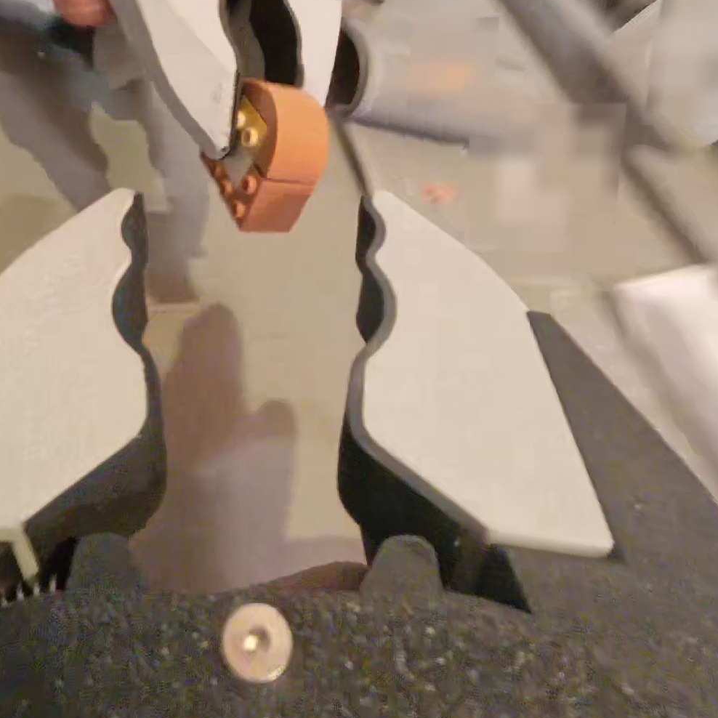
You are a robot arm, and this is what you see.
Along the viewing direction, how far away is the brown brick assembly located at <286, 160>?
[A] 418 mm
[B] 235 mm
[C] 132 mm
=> [C]
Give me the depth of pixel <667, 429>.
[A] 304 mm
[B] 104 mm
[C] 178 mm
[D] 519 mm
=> [A]
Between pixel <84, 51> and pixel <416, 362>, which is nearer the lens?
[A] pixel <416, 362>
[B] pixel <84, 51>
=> [A]
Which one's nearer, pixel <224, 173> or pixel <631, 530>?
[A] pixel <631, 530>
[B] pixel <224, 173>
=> [A]
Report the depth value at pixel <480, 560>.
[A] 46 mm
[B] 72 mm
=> [B]
